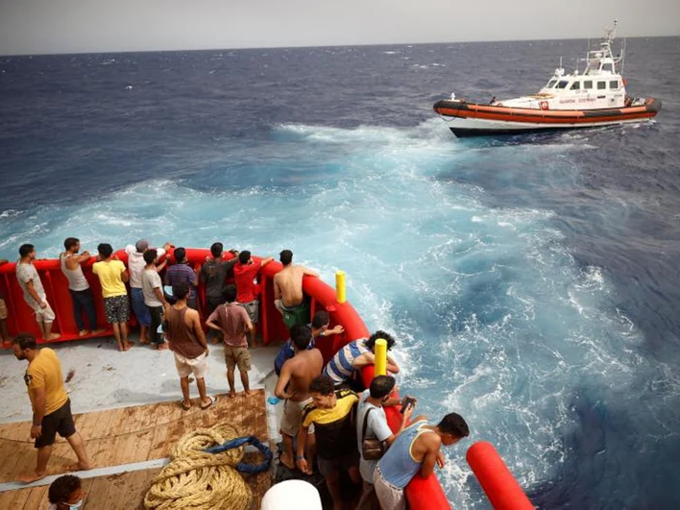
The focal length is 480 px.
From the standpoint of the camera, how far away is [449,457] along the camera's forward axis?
691cm

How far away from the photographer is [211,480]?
4.04m

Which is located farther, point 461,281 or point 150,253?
point 461,281

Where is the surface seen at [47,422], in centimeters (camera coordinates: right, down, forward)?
(-258, 147, 418)

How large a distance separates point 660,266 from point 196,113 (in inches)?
1654

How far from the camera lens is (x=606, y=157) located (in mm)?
24446

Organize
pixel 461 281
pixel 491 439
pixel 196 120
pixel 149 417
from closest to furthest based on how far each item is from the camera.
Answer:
pixel 149 417 < pixel 491 439 < pixel 461 281 < pixel 196 120

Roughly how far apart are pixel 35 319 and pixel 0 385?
1.04 meters

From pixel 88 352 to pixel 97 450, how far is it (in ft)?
6.27

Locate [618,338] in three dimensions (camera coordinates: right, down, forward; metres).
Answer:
(5.69, 1.71, 9.75)

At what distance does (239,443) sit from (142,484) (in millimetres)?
931

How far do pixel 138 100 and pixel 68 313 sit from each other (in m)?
59.7

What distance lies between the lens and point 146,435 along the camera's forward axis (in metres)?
4.85

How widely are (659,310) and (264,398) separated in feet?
32.8

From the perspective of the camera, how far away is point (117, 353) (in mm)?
6230

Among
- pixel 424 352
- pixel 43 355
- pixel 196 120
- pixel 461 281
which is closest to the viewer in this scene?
pixel 43 355

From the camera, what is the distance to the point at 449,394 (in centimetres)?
805

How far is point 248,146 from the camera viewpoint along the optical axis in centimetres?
2898

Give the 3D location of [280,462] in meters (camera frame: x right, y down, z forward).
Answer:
(-0.54, 1.90, 4.36)

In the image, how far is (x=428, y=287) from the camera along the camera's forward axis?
11462 mm

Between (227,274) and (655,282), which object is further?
(655,282)

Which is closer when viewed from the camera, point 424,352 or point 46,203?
point 424,352

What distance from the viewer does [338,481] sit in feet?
13.1
